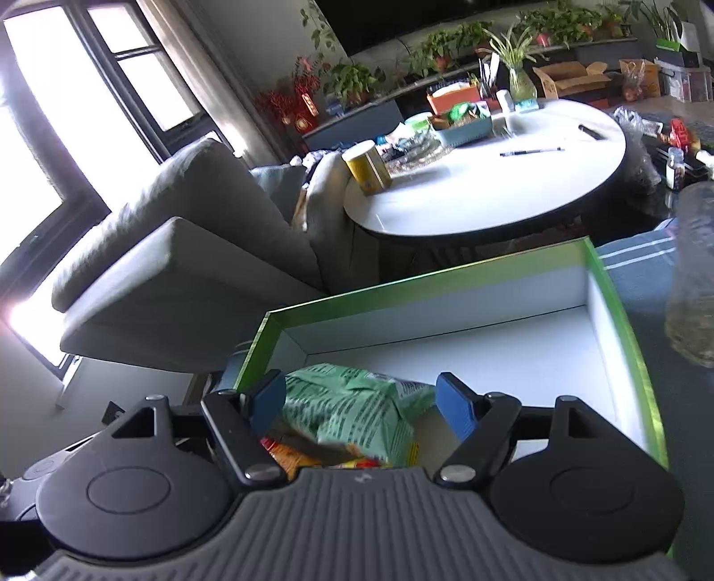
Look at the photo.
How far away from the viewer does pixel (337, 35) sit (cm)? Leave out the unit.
168.8

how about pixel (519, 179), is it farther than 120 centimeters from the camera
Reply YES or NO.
NO

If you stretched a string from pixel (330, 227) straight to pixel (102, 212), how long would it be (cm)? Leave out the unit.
105.5

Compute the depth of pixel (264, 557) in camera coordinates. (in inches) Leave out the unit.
1.4

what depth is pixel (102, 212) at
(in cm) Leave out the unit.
102.3

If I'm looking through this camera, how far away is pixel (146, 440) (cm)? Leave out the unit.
5.8

